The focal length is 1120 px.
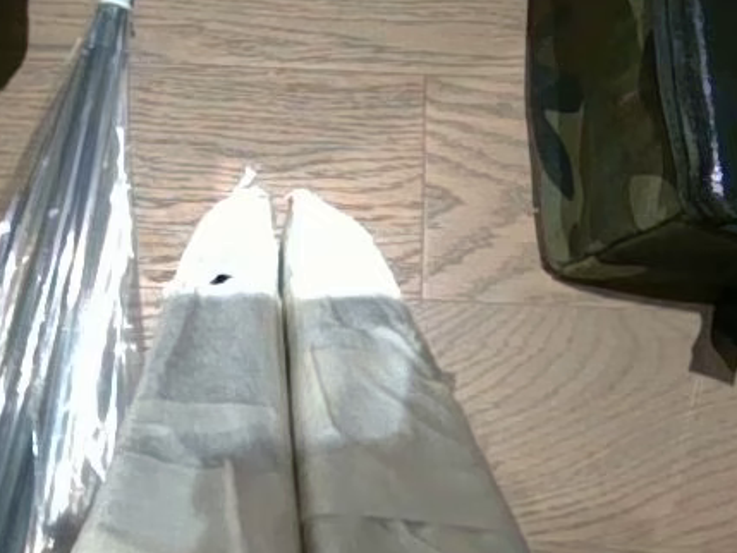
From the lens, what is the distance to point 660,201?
0.539 m

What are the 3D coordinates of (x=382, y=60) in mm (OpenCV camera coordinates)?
(5, -127, 676)

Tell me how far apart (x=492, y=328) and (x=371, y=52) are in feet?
0.582

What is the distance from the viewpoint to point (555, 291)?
26.69 inches

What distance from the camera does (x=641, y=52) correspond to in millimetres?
547

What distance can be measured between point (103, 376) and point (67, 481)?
0.207 feet

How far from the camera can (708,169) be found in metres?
0.523

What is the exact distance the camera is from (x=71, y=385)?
59.6 cm

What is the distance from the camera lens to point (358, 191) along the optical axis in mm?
667

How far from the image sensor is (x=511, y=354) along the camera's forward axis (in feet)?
2.201

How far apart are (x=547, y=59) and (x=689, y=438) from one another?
0.232 m

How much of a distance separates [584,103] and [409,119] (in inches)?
4.37

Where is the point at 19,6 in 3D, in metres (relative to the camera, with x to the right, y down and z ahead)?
(-0.209, -0.162, 0.648)

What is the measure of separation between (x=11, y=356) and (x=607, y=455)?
344 millimetres

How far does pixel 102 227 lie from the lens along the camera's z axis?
2.045ft

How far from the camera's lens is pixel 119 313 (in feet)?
2.015

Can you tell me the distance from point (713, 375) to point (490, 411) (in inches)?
5.11

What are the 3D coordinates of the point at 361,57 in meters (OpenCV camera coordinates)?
(-0.007, -0.129, 0.675)
